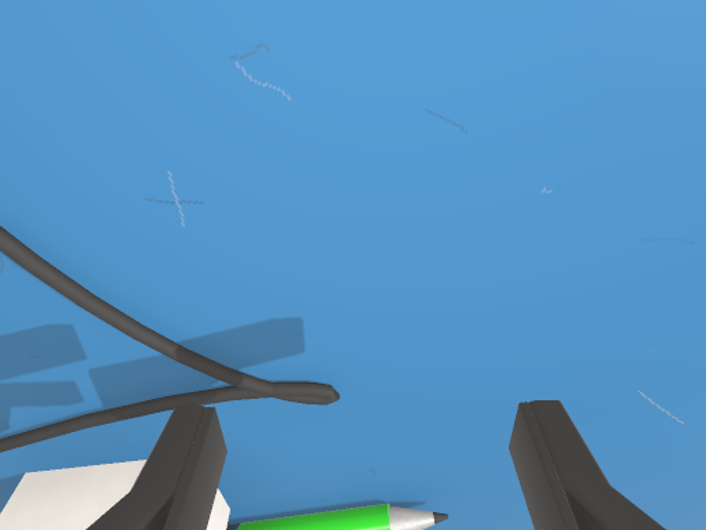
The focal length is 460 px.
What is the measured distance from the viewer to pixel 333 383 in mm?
175

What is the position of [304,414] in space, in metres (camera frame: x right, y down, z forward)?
(-0.020, 0.060, 0.185)

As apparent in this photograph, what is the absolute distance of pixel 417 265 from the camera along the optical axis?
5.71 inches

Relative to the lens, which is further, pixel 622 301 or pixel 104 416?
pixel 104 416

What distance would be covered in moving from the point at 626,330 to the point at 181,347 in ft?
0.51

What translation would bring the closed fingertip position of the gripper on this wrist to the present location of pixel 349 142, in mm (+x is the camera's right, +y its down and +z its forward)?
(-4, -70, 16)

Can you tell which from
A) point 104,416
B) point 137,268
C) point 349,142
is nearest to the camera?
point 349,142

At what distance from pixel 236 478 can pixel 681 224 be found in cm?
20.0

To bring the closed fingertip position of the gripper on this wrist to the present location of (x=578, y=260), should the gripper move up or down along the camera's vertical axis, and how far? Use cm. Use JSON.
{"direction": "up", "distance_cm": 3.9}

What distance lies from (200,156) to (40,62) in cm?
4.1

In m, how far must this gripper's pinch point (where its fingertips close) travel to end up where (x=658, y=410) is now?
0.15

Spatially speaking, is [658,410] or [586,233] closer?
[586,233]

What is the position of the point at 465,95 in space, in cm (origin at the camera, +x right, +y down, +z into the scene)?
(2.8, -4.3, 11.6)

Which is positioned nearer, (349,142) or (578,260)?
(349,142)

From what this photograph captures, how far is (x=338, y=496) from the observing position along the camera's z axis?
0.22 metres

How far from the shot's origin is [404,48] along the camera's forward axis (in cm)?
11.0

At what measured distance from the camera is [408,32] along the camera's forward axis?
108 mm

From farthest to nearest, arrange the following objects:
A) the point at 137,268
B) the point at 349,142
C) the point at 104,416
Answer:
the point at 104,416
the point at 137,268
the point at 349,142

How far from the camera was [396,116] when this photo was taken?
0.12 m

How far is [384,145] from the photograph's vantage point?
12.3 centimetres

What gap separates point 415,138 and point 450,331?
0.07 metres

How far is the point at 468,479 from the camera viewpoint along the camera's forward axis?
213 millimetres

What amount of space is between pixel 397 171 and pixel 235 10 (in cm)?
5.6

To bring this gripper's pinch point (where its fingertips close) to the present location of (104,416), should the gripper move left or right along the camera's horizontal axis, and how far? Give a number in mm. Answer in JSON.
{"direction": "left", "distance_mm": 99}

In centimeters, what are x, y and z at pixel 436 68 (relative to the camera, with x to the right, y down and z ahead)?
(2.0, -4.8, 11.2)

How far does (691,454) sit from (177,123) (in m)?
0.25

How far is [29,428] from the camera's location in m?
0.19
